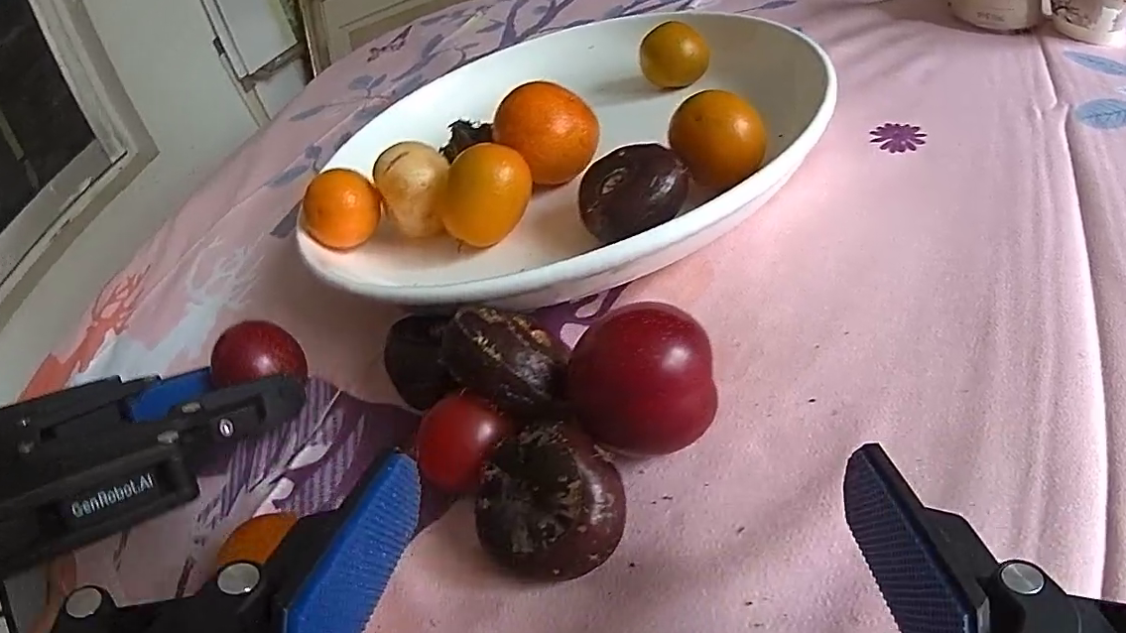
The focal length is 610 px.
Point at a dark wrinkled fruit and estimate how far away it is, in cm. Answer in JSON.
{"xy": [506, 358], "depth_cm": 15.6}
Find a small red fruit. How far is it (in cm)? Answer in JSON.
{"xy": [252, 349], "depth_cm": 19.4}
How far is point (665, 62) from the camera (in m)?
0.30
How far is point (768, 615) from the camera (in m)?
0.12
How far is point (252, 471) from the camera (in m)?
0.20
